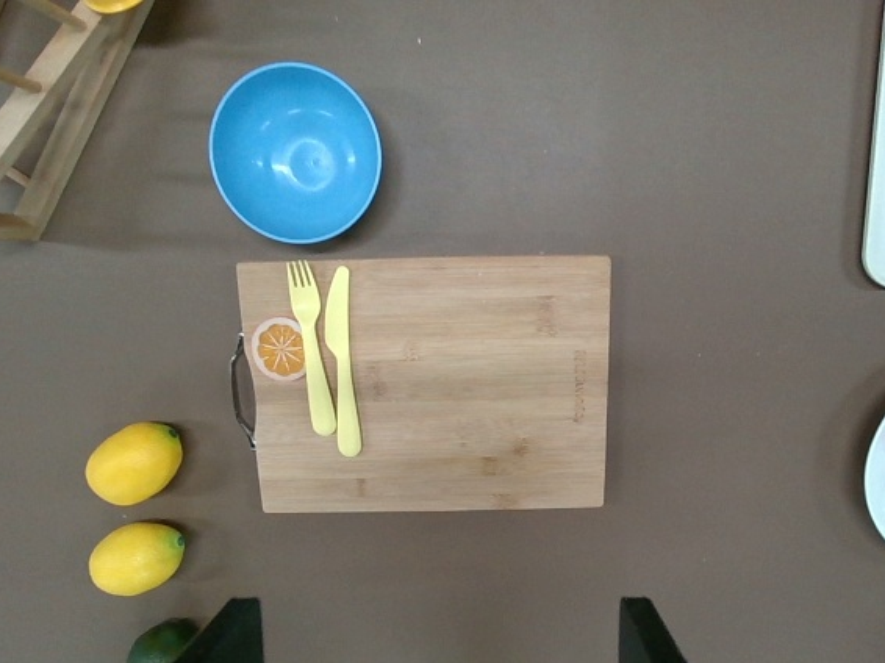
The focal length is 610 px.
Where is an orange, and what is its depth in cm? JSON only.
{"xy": [275, 351], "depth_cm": 54.1}
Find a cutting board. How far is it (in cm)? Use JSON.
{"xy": [480, 352], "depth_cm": 54.6}
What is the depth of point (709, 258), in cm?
54.3
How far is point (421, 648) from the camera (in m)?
0.628
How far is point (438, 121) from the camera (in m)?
0.515
